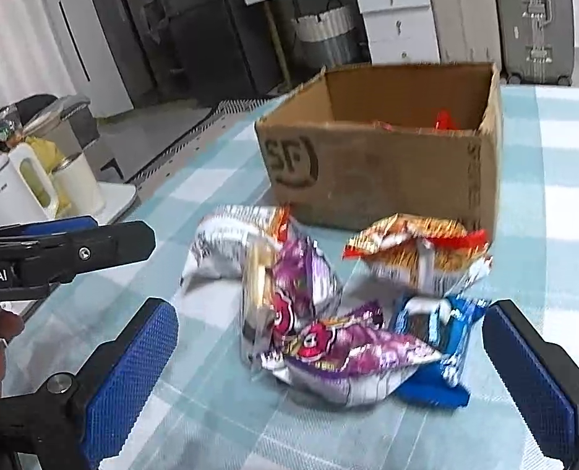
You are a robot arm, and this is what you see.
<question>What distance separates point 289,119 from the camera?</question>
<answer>Around 390 millimeters.</answer>
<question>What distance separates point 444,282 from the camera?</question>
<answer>Around 223 millimeters.</answer>
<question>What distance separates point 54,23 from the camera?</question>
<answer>Around 2768 millimeters.</answer>
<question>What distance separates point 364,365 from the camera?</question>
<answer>Around 187 millimeters.</answer>
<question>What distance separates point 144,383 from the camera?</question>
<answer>Around 88 millimeters.</answer>
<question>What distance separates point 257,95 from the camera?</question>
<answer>Around 2375 millimeters.</answer>
